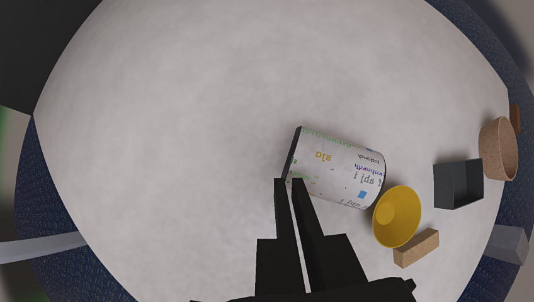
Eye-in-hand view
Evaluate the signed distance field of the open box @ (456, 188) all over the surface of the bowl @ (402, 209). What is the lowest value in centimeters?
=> 7 cm
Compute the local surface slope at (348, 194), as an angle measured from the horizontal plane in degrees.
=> 41°
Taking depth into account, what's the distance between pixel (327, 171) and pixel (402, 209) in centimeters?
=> 16 cm
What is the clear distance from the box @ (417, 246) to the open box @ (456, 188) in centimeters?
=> 4 cm
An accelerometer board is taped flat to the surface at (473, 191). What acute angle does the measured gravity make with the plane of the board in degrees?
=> 0°
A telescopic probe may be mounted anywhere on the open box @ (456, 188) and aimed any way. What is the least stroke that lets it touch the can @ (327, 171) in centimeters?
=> 14 cm
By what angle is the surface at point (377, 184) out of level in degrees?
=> 8°
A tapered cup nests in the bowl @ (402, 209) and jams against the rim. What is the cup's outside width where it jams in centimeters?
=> 8 cm
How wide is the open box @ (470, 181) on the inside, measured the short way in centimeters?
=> 7 cm
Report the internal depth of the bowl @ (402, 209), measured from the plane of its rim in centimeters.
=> 4 cm
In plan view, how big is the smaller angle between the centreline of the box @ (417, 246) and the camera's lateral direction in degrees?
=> 15°
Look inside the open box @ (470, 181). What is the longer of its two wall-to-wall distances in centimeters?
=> 11 cm
